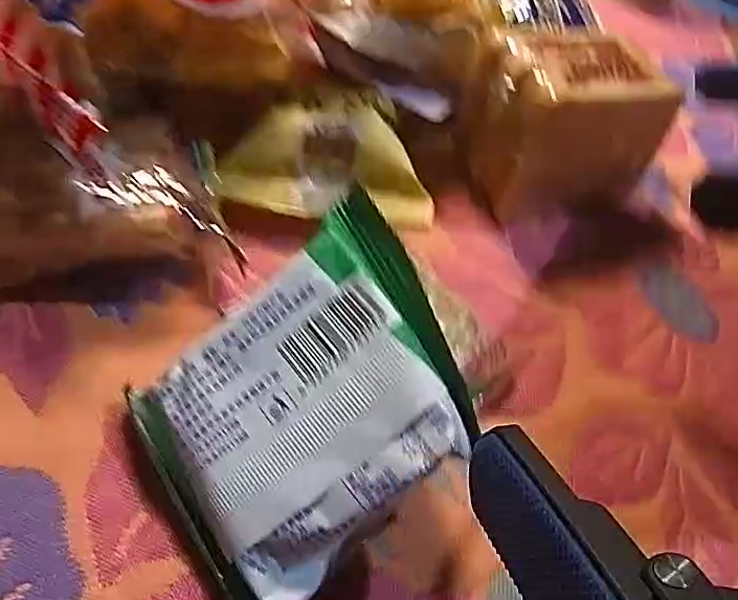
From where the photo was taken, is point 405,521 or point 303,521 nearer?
point 303,521

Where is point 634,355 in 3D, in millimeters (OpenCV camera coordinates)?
(88, 19, 198)

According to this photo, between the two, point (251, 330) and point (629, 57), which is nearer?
point (251, 330)

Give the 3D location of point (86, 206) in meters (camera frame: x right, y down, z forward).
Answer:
(-0.068, -0.022, 0.144)

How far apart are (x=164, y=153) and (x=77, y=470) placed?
8.7 cm

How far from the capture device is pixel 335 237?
0.467 ft

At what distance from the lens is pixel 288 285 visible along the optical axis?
0.456 ft

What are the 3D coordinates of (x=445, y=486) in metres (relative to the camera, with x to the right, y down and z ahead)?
(0.021, 0.046, 0.157)

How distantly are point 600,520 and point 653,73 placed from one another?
174 millimetres

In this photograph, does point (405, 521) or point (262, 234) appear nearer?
point (405, 521)

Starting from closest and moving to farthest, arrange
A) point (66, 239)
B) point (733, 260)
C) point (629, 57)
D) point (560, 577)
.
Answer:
point (560, 577) < point (66, 239) < point (629, 57) < point (733, 260)

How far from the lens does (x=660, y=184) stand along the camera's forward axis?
0.855 ft

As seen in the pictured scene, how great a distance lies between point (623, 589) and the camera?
7.5 centimetres

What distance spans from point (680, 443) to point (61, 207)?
0.19 meters

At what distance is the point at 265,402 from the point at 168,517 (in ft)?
0.12

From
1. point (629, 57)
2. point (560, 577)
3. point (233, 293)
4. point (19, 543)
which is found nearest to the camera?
point (560, 577)

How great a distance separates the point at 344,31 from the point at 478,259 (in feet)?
0.27

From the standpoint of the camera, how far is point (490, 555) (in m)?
0.15

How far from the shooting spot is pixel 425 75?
20.2 cm

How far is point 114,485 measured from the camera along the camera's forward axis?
0.14 m

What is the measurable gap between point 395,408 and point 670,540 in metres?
0.10

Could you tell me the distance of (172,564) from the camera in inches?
5.10

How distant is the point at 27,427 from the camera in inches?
5.45
